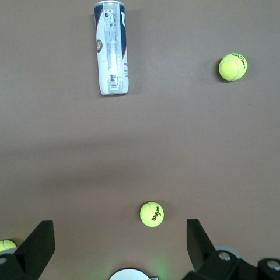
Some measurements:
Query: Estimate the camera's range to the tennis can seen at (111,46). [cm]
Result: The depth is 53.6 cm.
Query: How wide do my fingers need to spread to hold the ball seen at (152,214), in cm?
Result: Around 7.0 cm across.
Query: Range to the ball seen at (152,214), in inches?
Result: Depth: 24.6 in.
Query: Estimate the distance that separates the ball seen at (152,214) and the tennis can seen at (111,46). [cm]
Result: About 45.0 cm, straight-line.
